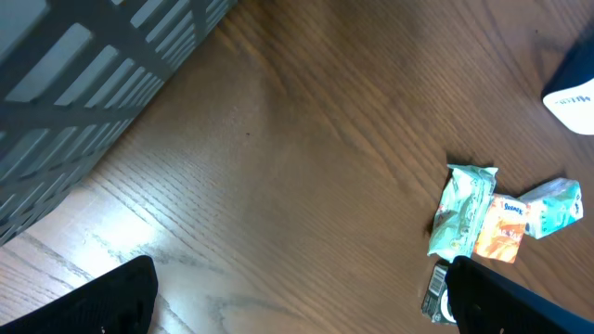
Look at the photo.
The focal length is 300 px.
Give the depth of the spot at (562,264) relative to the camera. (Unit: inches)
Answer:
16.4 in
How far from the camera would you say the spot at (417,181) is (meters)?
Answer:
0.347 m
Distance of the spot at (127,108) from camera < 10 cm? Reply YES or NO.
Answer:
NO
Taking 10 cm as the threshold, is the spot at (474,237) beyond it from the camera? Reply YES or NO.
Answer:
YES
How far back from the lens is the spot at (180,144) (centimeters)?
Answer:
28.3 cm
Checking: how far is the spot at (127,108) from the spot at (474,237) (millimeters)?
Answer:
360 mm
